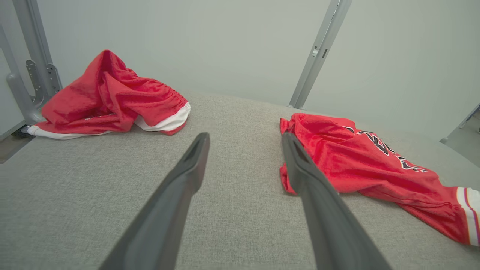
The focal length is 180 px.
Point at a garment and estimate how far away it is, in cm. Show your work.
Position in the image: (112, 98)
Edges: (105, 50), (109, 132)
Size in the image = √((109 − 105)² + (132 − 50)²) = 82 px
Real size ≈ 11.9 cm
Depth = focal length × real size / size in the image = 180 × 11.9 / 82 = 26.1 cm
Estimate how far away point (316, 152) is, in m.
0.287
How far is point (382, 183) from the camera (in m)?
0.256
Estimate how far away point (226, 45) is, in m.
0.675
